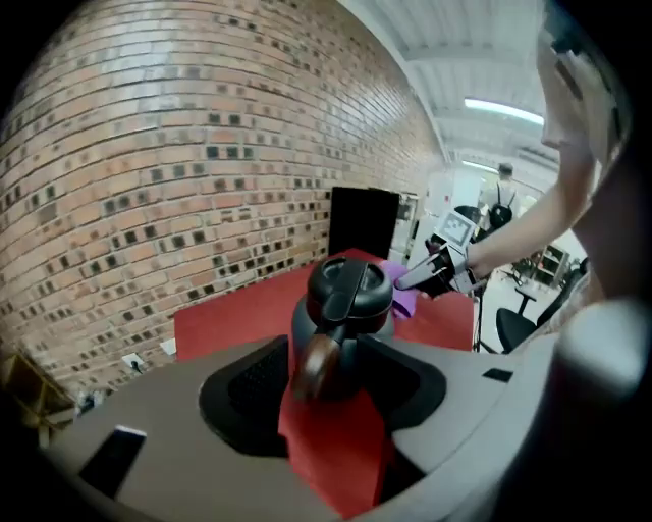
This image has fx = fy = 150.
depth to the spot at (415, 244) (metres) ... 1.547
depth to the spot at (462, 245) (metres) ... 0.221
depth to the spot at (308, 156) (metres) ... 0.696
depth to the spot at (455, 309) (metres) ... 0.398
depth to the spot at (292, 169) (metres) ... 0.672
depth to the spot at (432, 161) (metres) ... 2.497
